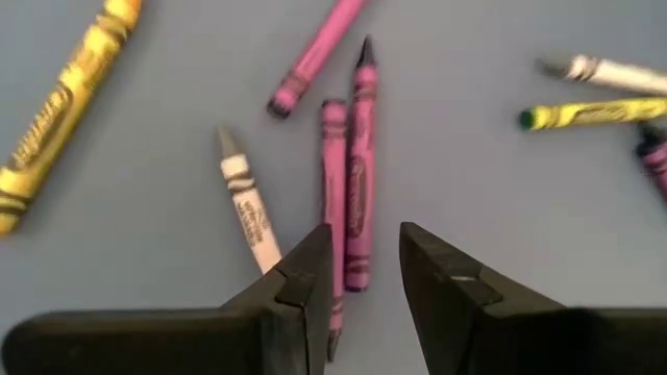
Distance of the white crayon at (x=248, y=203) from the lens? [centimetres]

11.1 centimetres

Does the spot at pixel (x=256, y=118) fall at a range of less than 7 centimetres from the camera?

No

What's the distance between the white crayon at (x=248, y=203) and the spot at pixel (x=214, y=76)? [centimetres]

4.5 centimetres

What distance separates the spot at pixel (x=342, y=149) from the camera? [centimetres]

11.7 centimetres

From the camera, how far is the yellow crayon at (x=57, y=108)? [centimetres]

9.9 centimetres

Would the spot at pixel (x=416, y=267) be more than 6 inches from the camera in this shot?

No

